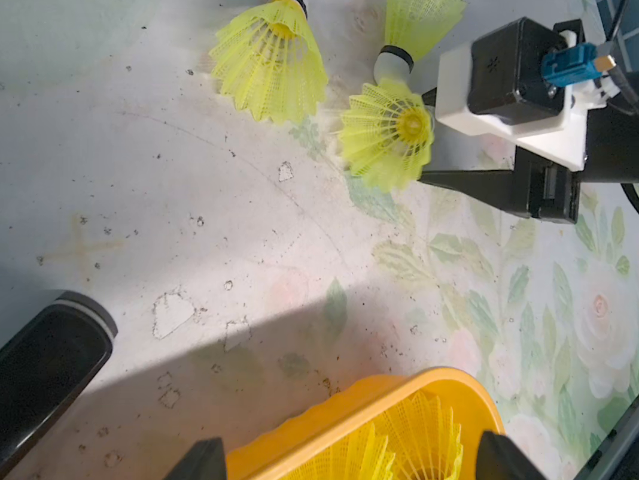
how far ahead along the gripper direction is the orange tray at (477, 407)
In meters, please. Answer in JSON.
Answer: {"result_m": 0.091}
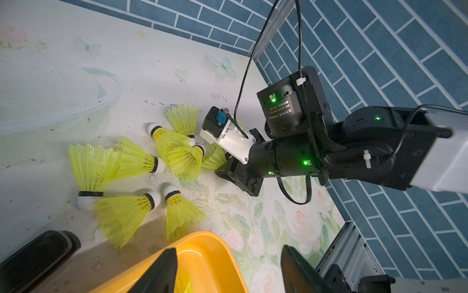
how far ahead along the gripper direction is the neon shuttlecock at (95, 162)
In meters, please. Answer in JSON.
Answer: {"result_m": 0.124}
